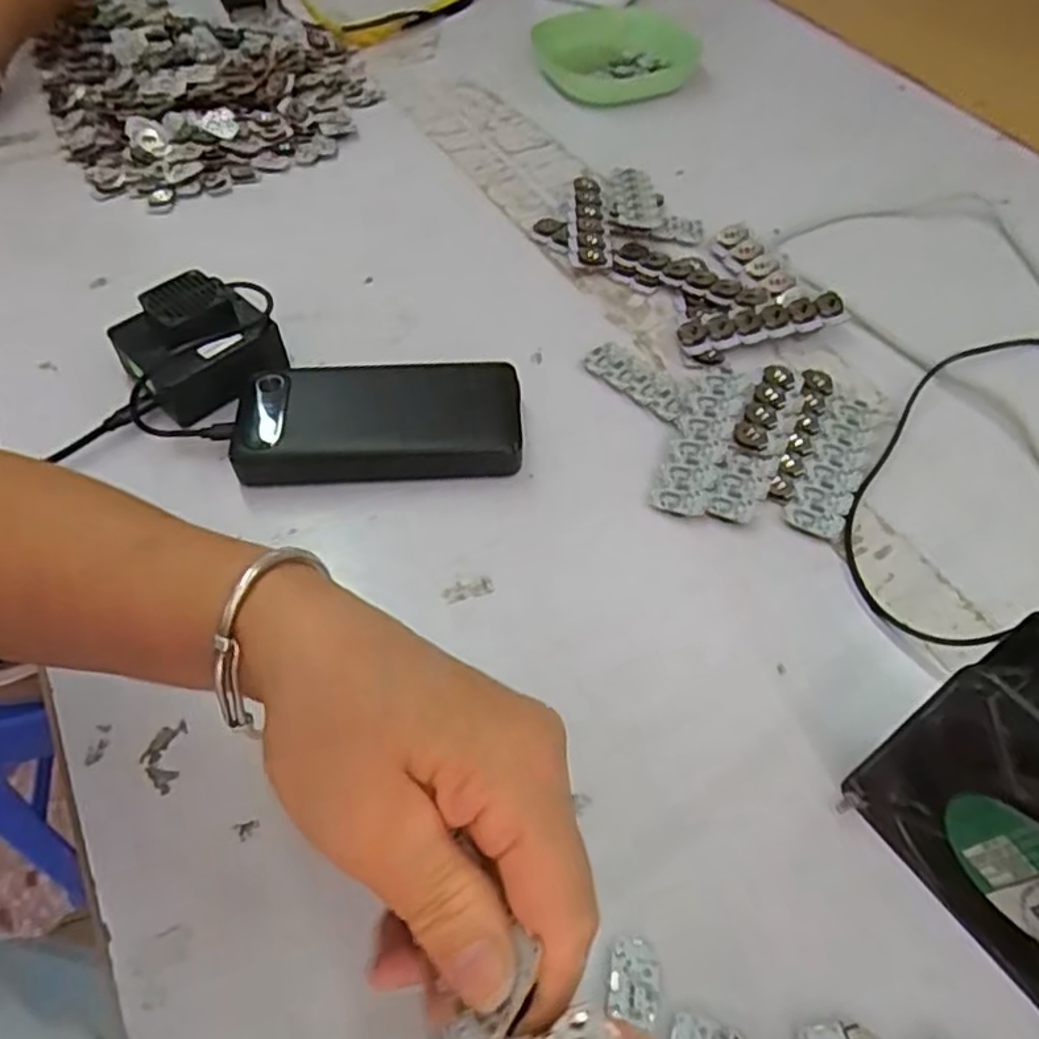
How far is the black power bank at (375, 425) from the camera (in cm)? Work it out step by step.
Opposite edges: (233, 430), (522, 417)
Actual size: about 16.4 cm
Size in the image = sqrt((522 - 233)^2 + (430 - 417)^2) = 289 px
Focal length: about 770 px
Depth = focal length * actual size / size in the image = 770 * 16.4 / 289 = 43.7 cm
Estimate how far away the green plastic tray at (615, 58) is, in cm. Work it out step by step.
Opposite edges: (533, 54), (700, 54)
Actual size: about 15.8 cm
Size in the image = 700 - 533 = 167 px
Depth = focal length * actual size / size in the image = 770 * 15.8 / 167 = 72.9 cm
